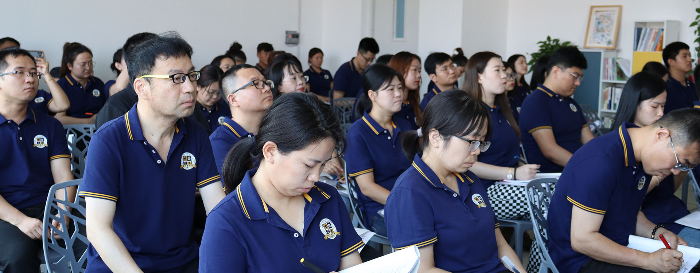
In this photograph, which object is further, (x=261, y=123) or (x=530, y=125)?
(x=530, y=125)

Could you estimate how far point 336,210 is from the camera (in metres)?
1.46

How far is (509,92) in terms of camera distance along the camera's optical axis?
4.99 metres

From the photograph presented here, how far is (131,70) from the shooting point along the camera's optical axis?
68.2 inches

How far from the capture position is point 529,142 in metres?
3.46

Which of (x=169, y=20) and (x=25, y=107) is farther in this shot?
(x=169, y=20)

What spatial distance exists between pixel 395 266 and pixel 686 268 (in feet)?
3.96

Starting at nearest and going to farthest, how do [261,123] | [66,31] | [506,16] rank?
[261,123] < [66,31] < [506,16]

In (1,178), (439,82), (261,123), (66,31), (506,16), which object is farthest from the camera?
(506,16)

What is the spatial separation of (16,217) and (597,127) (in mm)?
3924

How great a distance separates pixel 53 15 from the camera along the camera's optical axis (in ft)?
16.9

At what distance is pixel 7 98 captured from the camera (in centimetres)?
243

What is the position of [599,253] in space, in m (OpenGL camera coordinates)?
(0.89, -0.42, -1.88)

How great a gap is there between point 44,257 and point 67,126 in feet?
3.77

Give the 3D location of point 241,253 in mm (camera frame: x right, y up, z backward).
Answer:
(-264, -285, -1277)

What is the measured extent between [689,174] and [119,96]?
3.13 metres

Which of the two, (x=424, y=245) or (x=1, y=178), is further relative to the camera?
(x=1, y=178)

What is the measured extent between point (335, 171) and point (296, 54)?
4770 millimetres

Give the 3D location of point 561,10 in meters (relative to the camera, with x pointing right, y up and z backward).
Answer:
(2.94, 1.76, -7.31)

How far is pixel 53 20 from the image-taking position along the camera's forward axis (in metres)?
5.15

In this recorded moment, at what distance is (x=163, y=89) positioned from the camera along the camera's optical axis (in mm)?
1668

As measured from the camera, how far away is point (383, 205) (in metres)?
2.61

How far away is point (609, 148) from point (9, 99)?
2.59 m
